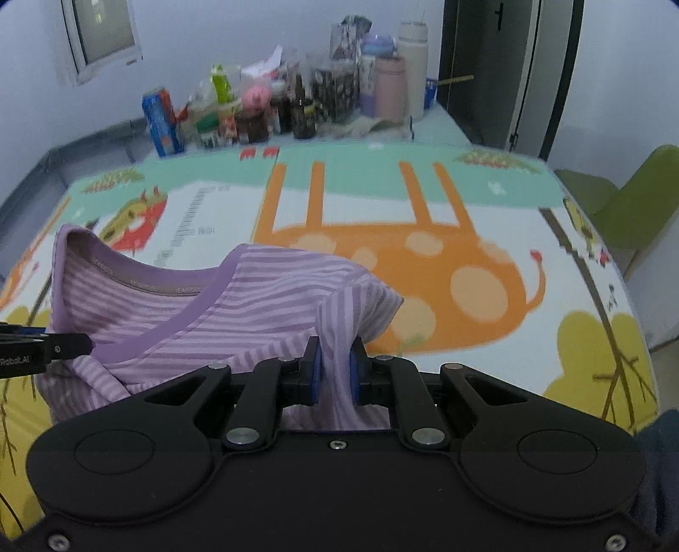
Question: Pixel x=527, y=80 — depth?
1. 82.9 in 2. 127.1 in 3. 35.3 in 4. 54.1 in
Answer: 4.

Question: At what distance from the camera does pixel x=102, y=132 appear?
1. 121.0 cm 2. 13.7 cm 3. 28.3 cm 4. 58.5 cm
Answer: 1.

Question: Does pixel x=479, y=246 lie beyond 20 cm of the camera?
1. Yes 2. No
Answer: 1.

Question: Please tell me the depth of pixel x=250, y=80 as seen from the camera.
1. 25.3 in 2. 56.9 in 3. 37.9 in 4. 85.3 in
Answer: 1.

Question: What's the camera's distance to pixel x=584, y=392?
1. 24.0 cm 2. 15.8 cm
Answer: 1.

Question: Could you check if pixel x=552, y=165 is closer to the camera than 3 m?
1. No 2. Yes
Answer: 2.

